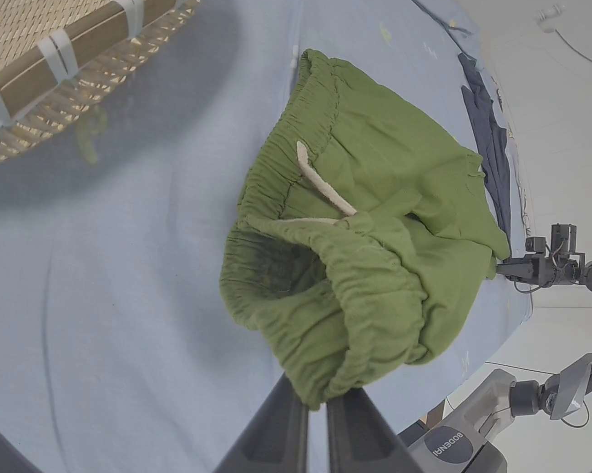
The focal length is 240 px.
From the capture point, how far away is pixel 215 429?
122 mm

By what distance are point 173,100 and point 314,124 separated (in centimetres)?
10.0

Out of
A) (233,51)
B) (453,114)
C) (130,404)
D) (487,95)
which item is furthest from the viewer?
(487,95)

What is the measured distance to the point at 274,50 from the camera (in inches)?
7.17

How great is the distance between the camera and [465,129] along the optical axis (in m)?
0.416

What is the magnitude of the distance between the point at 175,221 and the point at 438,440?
41.6cm

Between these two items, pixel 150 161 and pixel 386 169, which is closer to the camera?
pixel 150 161

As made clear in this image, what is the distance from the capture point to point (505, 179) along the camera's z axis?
1.777ft

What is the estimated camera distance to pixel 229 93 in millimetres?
159

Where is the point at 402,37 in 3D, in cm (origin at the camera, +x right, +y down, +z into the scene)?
(18.4, -36.5, 32.6)

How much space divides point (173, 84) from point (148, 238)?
0.349ft

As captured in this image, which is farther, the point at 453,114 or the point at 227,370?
the point at 453,114

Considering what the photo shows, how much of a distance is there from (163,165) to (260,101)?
9.0 cm

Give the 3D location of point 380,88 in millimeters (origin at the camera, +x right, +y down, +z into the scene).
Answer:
(82, -150, 206)

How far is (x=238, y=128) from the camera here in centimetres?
16.0

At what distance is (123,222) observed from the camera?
0.389 ft

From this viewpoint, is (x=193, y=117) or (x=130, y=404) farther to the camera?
(x=193, y=117)

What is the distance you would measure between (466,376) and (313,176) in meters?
0.419

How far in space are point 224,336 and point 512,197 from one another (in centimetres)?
94.4

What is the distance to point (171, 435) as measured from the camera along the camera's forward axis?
0.108 meters

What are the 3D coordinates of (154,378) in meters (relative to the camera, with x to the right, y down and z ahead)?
(-0.085, 0.081, 0.112)

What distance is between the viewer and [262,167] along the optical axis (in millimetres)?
147

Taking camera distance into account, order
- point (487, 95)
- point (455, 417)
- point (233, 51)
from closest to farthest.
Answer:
point (233, 51) < point (455, 417) < point (487, 95)
